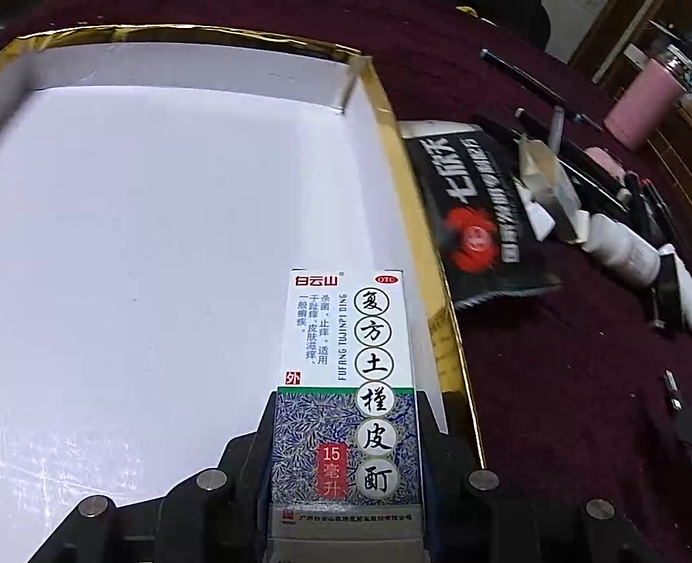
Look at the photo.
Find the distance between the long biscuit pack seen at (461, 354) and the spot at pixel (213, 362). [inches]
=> I can't see the long biscuit pack here.
I'm checking: the black snack packet further than 9 in from the camera? Yes or no?
=> no
depth from camera for the spot at pixel (646, 501)
[inches]
=> approx. 6 in
Is the dark red tablecloth seen at (570, 385) nearer than 5 in to the camera or not? Yes or no?
=> no
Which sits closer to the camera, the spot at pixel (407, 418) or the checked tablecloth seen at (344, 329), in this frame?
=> I don't see a checked tablecloth.
Locate a white tray and estimate the distance from the camera (inches).
=> (95, 268), 5 in
which one is more distant the spot at pixel (255, 45) or the spot at pixel (434, 193)
=> the spot at pixel (255, 45)
Any pink cup in view? Yes or no?
=> yes
